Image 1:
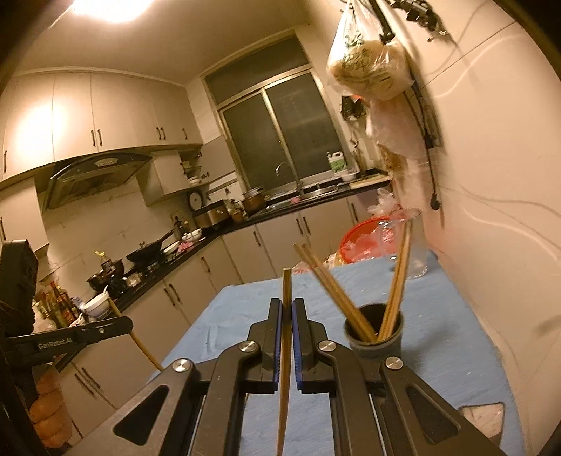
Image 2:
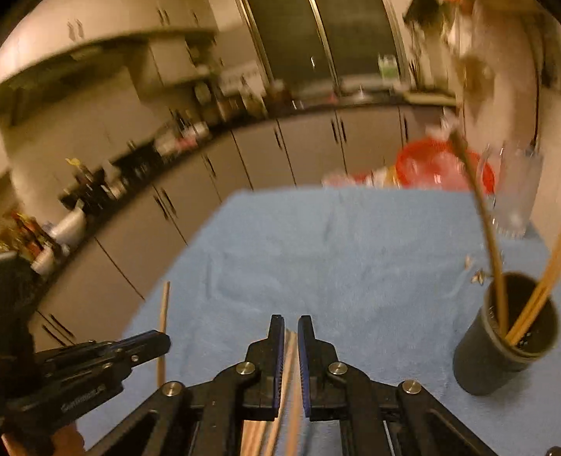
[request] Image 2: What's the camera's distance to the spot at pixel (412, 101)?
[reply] From where the picture was taken, the spot at pixel (412, 101) is about 1011 mm away.
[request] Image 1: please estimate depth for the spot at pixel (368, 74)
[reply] The spot at pixel (368, 74) sits 390 mm from the camera.
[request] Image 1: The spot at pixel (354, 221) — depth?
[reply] The camera is separated from the spot at pixel (354, 221) by 1485 mm.
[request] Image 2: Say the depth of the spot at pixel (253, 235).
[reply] From the lens, the spot at pixel (253, 235) is about 435 mm away.
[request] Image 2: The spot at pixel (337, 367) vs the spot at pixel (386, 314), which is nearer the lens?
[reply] Of the spot at pixel (337, 367) and the spot at pixel (386, 314), the lower depth value goes to the spot at pixel (337, 367).
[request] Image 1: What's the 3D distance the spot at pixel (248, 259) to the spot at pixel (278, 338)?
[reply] The distance of the spot at pixel (248, 259) from the spot at pixel (278, 338) is about 1797 mm.
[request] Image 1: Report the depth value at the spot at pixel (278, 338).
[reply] The spot at pixel (278, 338) has a depth from the camera of 87 mm.
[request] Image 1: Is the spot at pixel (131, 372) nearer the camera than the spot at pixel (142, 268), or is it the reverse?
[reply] Out of the spot at pixel (131, 372) and the spot at pixel (142, 268), closest to the camera is the spot at pixel (131, 372).
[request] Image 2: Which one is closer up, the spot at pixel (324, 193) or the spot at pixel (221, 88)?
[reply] Measured from the camera, the closer of the spot at pixel (324, 193) and the spot at pixel (221, 88) is the spot at pixel (324, 193).
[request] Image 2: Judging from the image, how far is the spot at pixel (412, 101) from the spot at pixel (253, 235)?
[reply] As the crow flies, the spot at pixel (412, 101) to the spot at pixel (253, 235) is 1178 mm.
